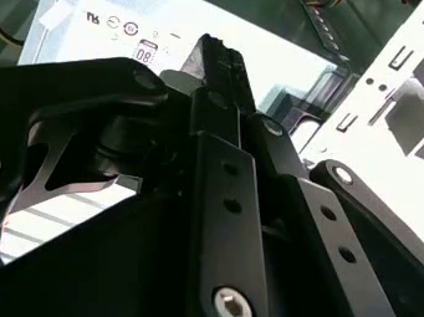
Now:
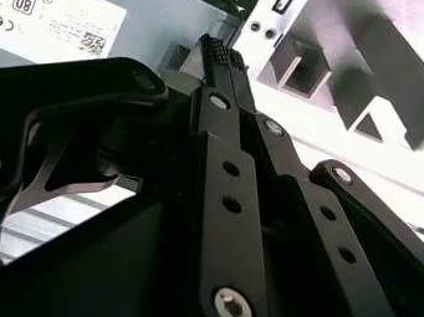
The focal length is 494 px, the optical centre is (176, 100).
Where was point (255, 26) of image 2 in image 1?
[370, 81]
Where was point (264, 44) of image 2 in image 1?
[376, 96]
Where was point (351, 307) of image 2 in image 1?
on the gripper
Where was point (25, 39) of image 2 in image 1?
hidden
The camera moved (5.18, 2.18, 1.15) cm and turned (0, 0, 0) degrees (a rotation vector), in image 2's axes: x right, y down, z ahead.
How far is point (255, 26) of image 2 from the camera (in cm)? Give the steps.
In image 1: (370, 81)
Lens distortion: small
Corrected for the turn = (370, 81) rotated by (0, 0, 0) degrees = (370, 81)
Parallax in x = 370 - 255 = 115 px
Pixels from centre = 370 - 176 = 194 px
Depth = (focal length * move right - pixels from centre * move ahead) / parallax = (494 * 5.18 - 194 * 1.15) / 115 = (2558.92 - 223.1) / 115 = 2335.82 / 115 = 20.3 cm
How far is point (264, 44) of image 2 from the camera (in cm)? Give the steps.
In image 1: (376, 96)
Lens distortion: small
Corrected for the turn = (376, 96) rotated by (0, 0, 0) degrees = (376, 96)
Parallax in x = 376 - 264 = 112 px
Pixels from centre = 376 - 176 = 200 px
Depth = (focal length * move right - pixels from centre * move ahead) / parallax = (494 * 5.18 - 200 * 1.15) / 112 = (2558.92 - 230) / 112 = 2328.92 / 112 = 20.8 cm
